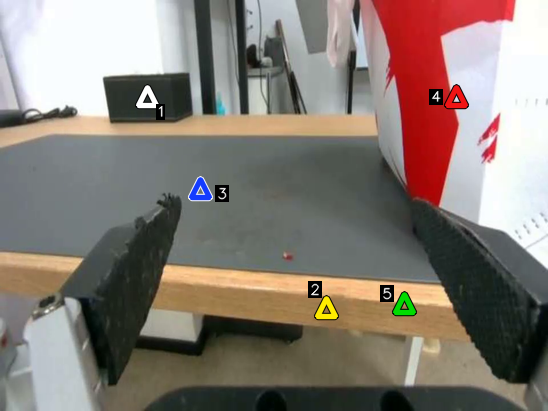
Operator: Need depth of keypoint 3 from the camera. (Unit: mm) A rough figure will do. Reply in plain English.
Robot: Keypoint 3 lies at roughly 378 mm from the camera.
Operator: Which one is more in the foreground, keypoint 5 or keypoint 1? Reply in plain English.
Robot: Of keypoint 5 and keypoint 1, the shallower in depth is keypoint 5.
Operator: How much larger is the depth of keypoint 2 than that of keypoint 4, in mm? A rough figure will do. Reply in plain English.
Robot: Keypoint 2 is more remote from the camera than keypoint 4 by 34 mm.
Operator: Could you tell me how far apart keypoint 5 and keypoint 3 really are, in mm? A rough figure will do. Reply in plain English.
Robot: The vector from keypoint 5 to keypoint 3 has a length of 270 mm.
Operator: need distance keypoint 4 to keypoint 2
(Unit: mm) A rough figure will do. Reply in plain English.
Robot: The estimated distance from keypoint 2 to keypoint 4 is 149 mm.
